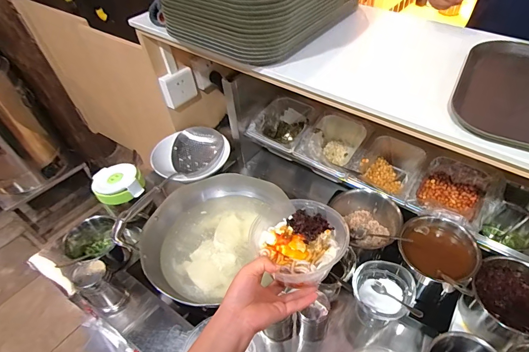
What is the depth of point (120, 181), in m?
0.809
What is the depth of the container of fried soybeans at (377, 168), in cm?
84.7
